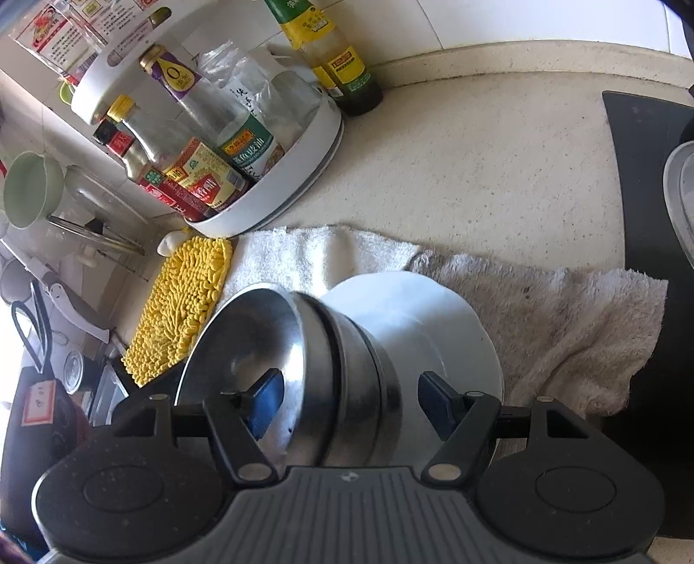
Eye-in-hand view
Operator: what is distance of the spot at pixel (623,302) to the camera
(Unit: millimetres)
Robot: 149 millimetres
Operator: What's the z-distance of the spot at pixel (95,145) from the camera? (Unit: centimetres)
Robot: 38.4 centimetres
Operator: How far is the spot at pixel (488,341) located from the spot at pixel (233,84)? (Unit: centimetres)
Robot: 42.6 centimetres
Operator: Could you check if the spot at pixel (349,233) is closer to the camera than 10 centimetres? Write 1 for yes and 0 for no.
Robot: 0
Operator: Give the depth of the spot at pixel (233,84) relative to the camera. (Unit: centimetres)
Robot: 34.1 centimetres
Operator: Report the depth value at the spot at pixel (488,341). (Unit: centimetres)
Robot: 16.4 centimetres
